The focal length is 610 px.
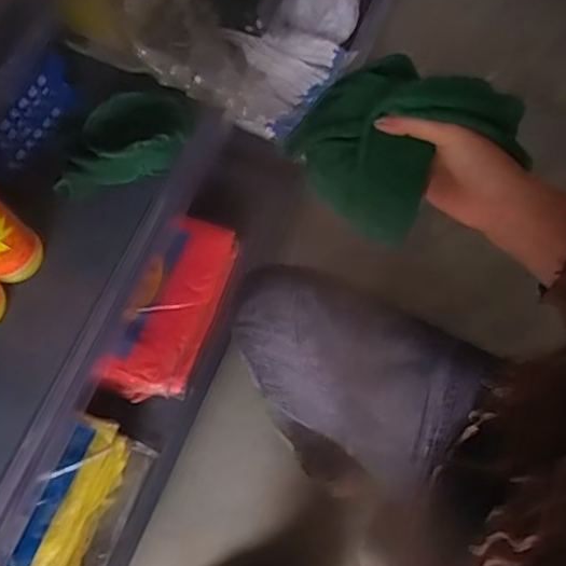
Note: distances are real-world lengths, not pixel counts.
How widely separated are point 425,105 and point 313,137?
0.11 m

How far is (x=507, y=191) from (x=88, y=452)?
0.59 meters

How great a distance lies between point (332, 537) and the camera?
0.89 meters

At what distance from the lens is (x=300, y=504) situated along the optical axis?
906mm

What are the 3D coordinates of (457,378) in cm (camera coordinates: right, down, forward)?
(15.4, 8.4, 53.8)

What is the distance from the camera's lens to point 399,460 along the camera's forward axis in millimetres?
551

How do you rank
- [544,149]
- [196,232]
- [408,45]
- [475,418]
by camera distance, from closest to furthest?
[475,418]
[196,232]
[544,149]
[408,45]

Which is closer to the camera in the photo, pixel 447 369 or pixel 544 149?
pixel 447 369

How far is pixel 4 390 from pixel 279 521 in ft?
1.53

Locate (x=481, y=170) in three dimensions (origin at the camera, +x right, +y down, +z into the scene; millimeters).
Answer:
(133, -75, 406)

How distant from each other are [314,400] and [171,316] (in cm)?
32.1

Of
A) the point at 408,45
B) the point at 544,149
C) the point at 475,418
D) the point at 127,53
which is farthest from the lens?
the point at 408,45

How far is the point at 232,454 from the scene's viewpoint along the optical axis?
37.84 inches

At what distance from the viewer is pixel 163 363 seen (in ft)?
2.57

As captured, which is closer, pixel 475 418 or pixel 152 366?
pixel 475 418

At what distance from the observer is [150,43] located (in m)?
0.64

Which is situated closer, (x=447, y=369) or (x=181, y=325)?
(x=447, y=369)

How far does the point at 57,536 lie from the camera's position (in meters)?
0.71

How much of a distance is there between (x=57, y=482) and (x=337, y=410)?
398 mm

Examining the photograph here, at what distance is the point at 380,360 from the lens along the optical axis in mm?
531

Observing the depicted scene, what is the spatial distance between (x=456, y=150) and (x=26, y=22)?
1.421 ft

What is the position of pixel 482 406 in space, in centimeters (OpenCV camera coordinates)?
(17.3, 10.7, 53.0)

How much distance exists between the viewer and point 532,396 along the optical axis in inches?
20.76
